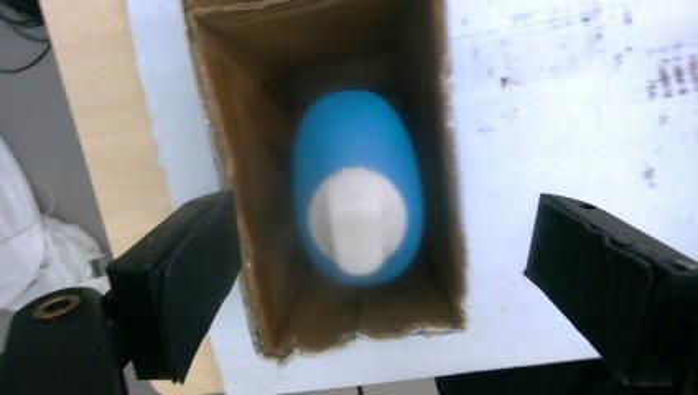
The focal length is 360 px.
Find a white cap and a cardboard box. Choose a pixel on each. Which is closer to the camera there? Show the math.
White cap: pixel (358, 213), depth ≈ 14.3 cm
Cardboard box: pixel (282, 51), depth ≈ 21.5 cm
Comparison: 14.3 < 21.5
Answer: white cap
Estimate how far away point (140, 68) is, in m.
0.31
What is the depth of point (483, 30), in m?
0.28
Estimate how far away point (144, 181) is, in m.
0.34
